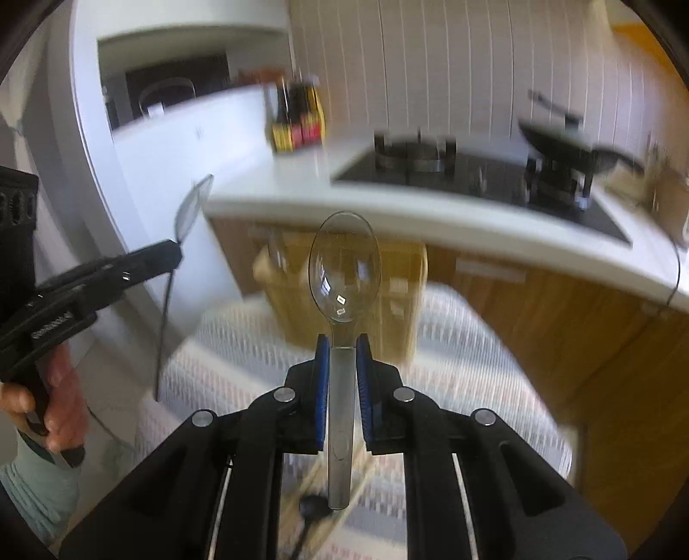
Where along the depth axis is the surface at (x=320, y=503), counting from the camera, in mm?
208 mm.
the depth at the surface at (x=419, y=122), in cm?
79.7 cm.
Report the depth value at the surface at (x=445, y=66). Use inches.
24.3 in.
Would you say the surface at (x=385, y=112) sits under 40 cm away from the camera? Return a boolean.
False
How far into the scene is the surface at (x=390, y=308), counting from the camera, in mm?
259 mm.
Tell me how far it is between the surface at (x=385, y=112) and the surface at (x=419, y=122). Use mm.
129 mm.
